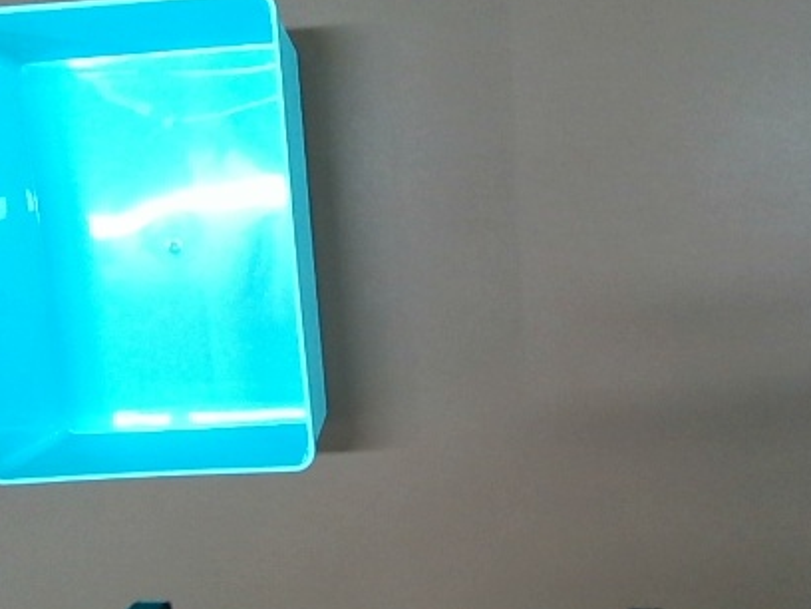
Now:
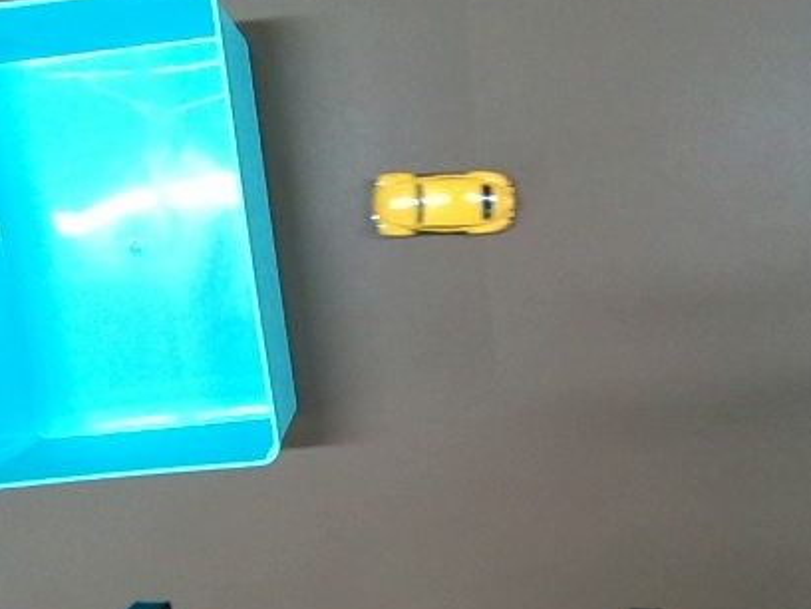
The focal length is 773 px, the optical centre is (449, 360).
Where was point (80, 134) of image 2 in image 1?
[125, 134]
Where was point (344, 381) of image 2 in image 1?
[376, 387]
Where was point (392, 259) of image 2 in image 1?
[425, 267]
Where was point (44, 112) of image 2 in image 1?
[92, 111]
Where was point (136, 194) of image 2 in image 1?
[177, 194]
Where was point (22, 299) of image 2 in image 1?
[61, 295]
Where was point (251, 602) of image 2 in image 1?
[273, 605]
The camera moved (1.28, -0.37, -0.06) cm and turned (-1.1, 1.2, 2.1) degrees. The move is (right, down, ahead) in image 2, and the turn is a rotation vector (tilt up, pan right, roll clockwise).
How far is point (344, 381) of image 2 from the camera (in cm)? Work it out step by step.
Match in image 1: (376, 387)
Lens distortion: small
With the camera's turn undone = (376, 387) rotated by (1.1, -1.2, -2.1) degrees = (360, 375)
Shift in x = 360 - 344 = 16 px
Pixels from centre = 360 - 449 = -89 px
Depth = (focal length * move right - pixels from centre * move ahead) / shift = (773 * 1.28 - (-89) * (-0.06)) / 16 = (989.44 - 5.34) / 16 = 984.1 / 16 = 61.5 cm
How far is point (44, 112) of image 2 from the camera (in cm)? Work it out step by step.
Match in image 1: (92, 111)
Lens distortion: small
With the camera's turn undone = (92, 111) rotated by (1.1, -1.2, -2.1) degrees = (60, 106)
Shift in x = 60 - 44 = 16 px
Pixels from centre = 60 - 449 = -389 px
Depth = (focal length * move right - pixels from centre * move ahead) / shift = (773 * 1.28 - (-389) * (-0.06)) / 16 = (989.44 - 23.34) / 16 = 966.1 / 16 = 60.4 cm
